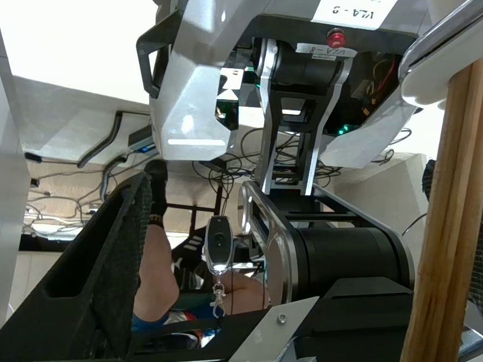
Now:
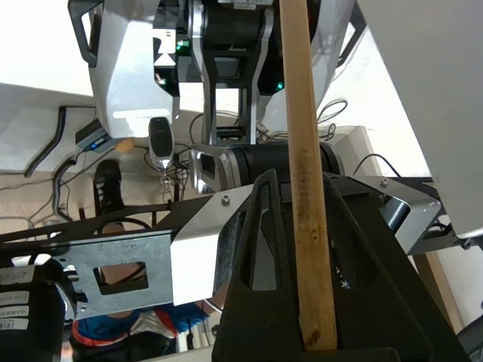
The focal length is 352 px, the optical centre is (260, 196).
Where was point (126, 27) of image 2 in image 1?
[194, 70]
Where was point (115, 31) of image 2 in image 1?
[181, 72]
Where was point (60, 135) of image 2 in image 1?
[114, 135]
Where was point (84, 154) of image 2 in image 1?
[134, 154]
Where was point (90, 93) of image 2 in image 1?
[147, 102]
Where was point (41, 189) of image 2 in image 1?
[91, 178]
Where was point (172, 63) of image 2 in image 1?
[235, 97]
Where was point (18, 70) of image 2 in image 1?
[81, 76]
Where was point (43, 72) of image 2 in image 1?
[105, 80]
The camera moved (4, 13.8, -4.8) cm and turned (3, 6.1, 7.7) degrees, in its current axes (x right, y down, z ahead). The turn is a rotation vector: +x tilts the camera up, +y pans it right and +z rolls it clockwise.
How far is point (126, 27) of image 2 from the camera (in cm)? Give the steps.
Same point in image 1: (194, 70)
Lens distortion: small
With the camera's turn undone = (194, 70) rotated by (-3, -6.1, -7.7) degrees = (140, 100)
Parallax in y = 100 − 27 = 73 px
Pixels from centre = 100 − 196 = -96 px
Depth = (focal length × move down − pixels from centre × move ahead) ÷ parallax = (352 × 13.8 − (-96) × (-4.8)) ÷ 73 = (4857.6 − 460.8) ÷ 73 = 4396.8 ÷ 73 = 60.2 cm
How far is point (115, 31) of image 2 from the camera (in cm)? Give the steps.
Same point in image 1: (181, 72)
Lens distortion: small
With the camera's turn undone = (181, 72) rotated by (-3, -6.1, -7.7) degrees = (127, 103)
Parallax in y = 103 − 31 = 72 px
Pixels from centre = 103 − 196 = -93 px
Depth = (focal length × move down − pixels from centre × move ahead) ÷ parallax = (352 × 13.8 − (-93) × (-4.8)) ÷ 72 = (4857.6 − 446.4) ÷ 72 = 4411.2 ÷ 72 = 61.3 cm
